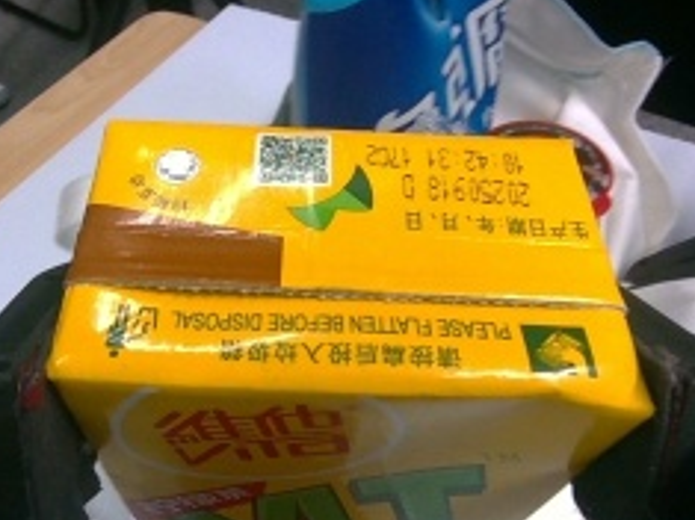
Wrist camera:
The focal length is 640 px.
> Tell me how far into the scene the yellow drink carton at [326, 370] sits, measured from the camera. Reply in plain English.
That's 71 mm.
> Where along the depth axis is pixel [391, 226], counting from the camera? Reply in plain English.
82 mm from the camera.
> Give me the range from the camera to pixel [356, 205]. Reply in plain English.
I'd say 84 mm.
> Depth reading at pixel [184, 211]? Reply in plain English.
80 mm from the camera.
